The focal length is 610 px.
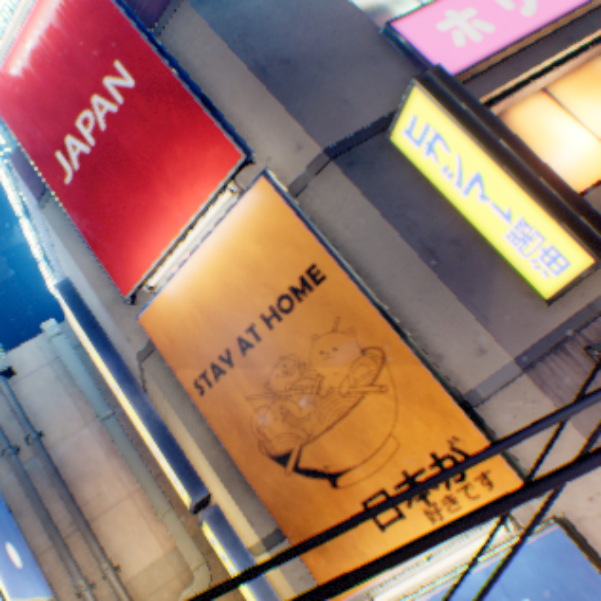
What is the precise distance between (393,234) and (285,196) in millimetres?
1288

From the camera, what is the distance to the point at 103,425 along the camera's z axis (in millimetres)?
11246

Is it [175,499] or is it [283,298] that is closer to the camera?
[283,298]

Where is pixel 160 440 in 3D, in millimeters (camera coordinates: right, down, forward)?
(-2306, 2286, 9551)

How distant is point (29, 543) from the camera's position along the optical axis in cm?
998

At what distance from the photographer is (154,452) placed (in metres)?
10.7

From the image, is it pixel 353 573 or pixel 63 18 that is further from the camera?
pixel 63 18

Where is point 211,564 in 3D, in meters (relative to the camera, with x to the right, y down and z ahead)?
(-1.63, 4.73, 10.59)

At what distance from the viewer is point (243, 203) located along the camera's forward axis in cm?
725

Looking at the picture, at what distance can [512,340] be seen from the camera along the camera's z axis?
6.40 m

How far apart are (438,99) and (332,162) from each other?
125 cm

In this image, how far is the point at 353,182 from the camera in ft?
22.7

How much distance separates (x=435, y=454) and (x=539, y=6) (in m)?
5.88

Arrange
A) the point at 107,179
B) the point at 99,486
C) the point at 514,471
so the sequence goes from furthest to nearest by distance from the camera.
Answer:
the point at 99,486 > the point at 107,179 > the point at 514,471

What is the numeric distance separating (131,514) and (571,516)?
294 inches

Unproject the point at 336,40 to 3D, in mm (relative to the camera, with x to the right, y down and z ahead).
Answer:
(388, -3220, 7824)

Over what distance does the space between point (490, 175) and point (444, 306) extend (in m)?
1.35

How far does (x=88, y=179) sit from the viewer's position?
27.2 ft

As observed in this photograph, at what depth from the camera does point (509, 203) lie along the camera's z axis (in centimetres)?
633

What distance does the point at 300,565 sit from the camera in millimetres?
7378

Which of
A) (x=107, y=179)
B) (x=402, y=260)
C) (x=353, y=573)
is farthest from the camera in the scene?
(x=107, y=179)

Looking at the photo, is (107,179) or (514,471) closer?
(514,471)

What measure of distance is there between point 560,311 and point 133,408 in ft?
20.9
